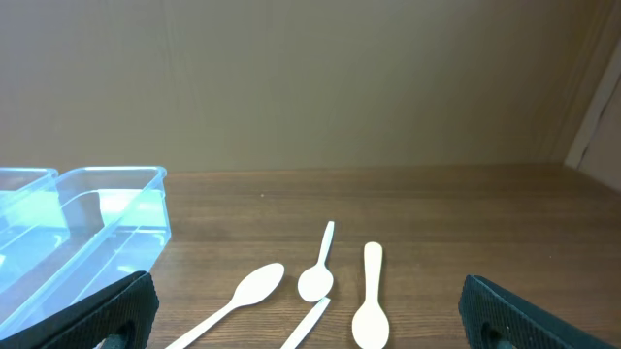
If I'm looking through this camera, how far away is the point at 417,38 (cm)? 53.0
Give the depth of the point at 345,131 relative to the camera. Measure in cm. 60.2
what is distance of the point at 36,157 to the camera
Measure in cm. 61.0
